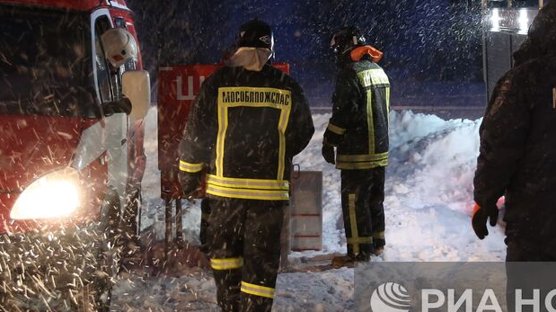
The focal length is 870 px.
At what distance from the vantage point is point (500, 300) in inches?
257

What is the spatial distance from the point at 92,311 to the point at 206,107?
149cm

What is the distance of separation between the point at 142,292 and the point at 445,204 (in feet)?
15.8

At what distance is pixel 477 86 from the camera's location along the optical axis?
42.0 m

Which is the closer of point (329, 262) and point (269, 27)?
point (269, 27)

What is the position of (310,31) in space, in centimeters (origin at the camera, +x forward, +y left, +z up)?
(4303, -163, 618)

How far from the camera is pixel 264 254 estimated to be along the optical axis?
5330 millimetres

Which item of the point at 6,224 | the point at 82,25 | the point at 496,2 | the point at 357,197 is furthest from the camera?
the point at 496,2

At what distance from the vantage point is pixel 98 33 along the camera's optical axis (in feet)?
22.1

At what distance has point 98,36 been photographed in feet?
22.0

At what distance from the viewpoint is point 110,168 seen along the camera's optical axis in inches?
240

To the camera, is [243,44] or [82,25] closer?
[243,44]

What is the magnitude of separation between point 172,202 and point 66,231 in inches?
128

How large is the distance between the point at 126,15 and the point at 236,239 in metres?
3.69

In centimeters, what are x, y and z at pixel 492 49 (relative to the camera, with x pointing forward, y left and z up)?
(1013, -256, 127)

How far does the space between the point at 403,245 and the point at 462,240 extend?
0.60 metres

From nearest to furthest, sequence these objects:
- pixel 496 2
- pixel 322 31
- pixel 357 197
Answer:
1. pixel 357 197
2. pixel 496 2
3. pixel 322 31

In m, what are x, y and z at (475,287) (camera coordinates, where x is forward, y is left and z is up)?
(7.05, -1.62, -1.07)

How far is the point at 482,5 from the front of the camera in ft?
36.3

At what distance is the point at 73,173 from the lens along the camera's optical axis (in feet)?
17.6

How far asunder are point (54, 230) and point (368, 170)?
141 inches

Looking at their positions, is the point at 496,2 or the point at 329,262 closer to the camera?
the point at 329,262

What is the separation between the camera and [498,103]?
12.5 ft
